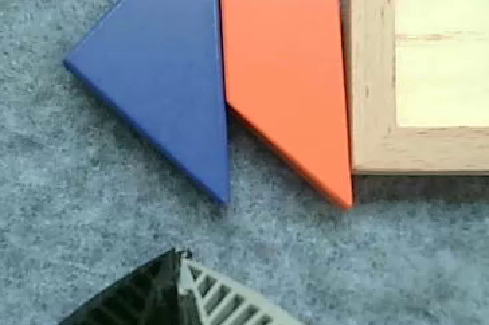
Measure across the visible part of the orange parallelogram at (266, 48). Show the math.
Actual span ≈ 2.5 cm
Edge pixels: (223, 52), (341, 43)
Span in the image = √((341 - 223)² + (52 - 43)²) = 118 px
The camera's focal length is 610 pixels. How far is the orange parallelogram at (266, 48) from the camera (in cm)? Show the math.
Depth = focal length · actual span / span in the image = 610 · 2.5 / 118 = 12.9 cm
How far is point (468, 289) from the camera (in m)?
0.13
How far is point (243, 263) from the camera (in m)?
0.13
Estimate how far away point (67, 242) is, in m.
0.13
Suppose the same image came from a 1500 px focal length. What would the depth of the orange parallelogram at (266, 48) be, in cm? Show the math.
Depth = focal length · actual span / span in the image = 1500 · 2.5 / 118 = 31.8 cm
